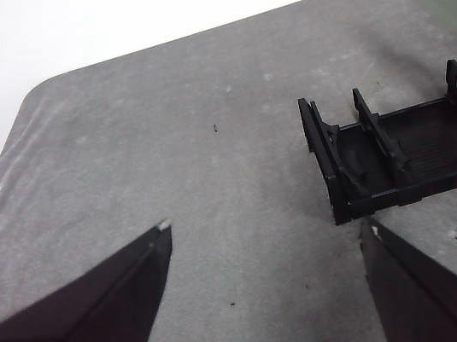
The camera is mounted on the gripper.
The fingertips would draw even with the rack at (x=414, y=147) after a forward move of 302mm.
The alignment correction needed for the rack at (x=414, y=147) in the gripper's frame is 165mm to the right and 92mm down.
